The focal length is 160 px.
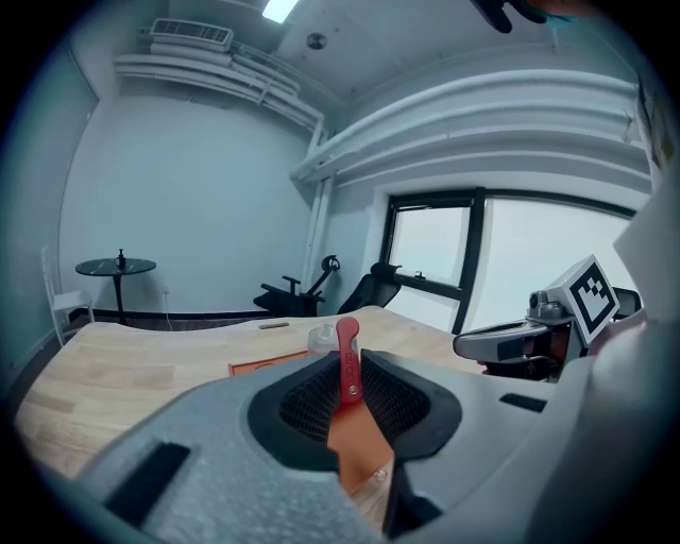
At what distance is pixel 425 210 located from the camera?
1.42m

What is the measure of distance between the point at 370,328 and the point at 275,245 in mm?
1730

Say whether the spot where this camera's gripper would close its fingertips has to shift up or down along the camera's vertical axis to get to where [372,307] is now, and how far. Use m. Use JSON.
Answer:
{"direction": "down", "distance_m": 0.173}

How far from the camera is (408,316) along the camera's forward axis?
1.47 meters

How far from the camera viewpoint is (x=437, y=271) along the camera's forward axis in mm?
1325

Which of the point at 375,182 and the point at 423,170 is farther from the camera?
the point at 375,182

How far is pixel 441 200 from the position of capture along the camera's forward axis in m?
1.25

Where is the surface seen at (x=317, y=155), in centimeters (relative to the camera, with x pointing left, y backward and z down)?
(26.4, -138.6, -116.1)

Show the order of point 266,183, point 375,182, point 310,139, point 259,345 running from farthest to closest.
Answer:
point 310,139 > point 266,183 > point 375,182 > point 259,345

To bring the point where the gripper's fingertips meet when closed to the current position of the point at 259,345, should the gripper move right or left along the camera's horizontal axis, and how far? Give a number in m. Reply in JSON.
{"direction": "left", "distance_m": 0.253}

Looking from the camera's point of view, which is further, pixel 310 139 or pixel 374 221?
pixel 310 139

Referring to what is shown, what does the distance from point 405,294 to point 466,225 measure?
0.84 m

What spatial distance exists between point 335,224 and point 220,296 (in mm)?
1646

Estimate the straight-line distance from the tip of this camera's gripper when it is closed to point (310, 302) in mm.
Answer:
1401

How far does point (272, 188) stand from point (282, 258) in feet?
3.00

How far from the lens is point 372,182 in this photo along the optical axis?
5.055 ft

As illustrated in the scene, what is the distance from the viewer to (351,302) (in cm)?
138.8

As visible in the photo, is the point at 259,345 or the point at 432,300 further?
the point at 432,300

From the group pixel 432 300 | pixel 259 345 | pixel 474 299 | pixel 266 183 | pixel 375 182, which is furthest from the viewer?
pixel 266 183

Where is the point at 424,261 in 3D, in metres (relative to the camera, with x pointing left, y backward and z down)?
(-0.762, -1.422, -0.095)

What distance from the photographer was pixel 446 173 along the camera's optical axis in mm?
993

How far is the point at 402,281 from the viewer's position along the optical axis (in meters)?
1.54

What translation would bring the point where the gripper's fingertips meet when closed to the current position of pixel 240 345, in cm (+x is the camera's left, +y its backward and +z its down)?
(30.2, -27.9, 15.8)

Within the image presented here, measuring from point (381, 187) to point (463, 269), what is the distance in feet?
3.54

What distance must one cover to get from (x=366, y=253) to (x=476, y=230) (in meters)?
0.98

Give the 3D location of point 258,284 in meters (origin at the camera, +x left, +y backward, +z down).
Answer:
(1.083, -1.905, 0.156)

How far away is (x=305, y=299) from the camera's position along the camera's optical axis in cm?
146.7
